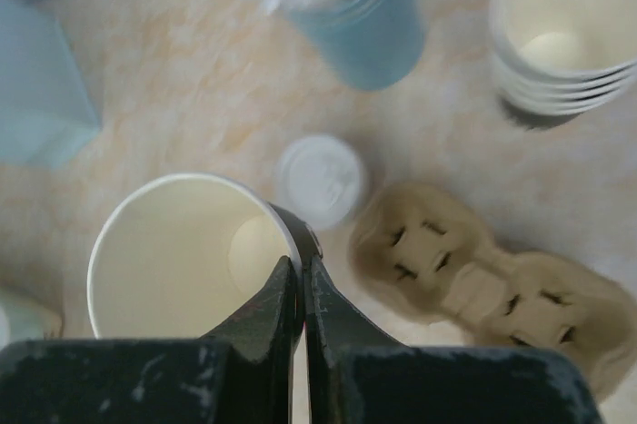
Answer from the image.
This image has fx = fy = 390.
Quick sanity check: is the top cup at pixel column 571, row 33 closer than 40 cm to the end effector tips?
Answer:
Yes
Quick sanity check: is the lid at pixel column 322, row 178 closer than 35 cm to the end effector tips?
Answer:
Yes
